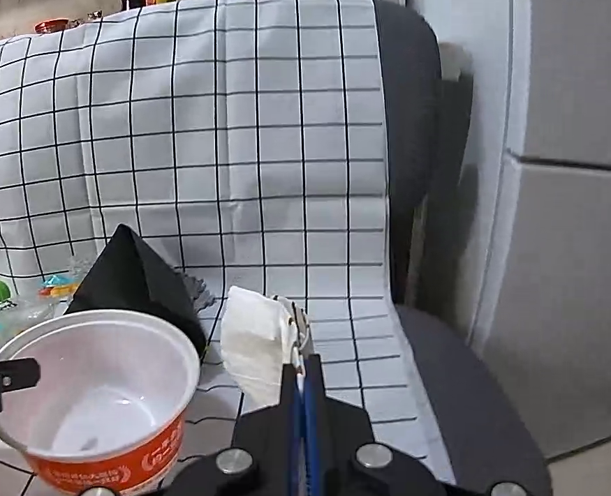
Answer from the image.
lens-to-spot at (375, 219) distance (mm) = 469
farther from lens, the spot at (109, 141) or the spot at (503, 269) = spot at (503, 269)
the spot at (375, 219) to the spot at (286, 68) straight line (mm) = 193
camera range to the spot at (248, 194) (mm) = 461
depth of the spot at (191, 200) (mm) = 461
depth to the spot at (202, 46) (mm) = 432
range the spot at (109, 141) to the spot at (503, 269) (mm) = 489
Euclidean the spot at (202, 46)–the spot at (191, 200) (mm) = 175
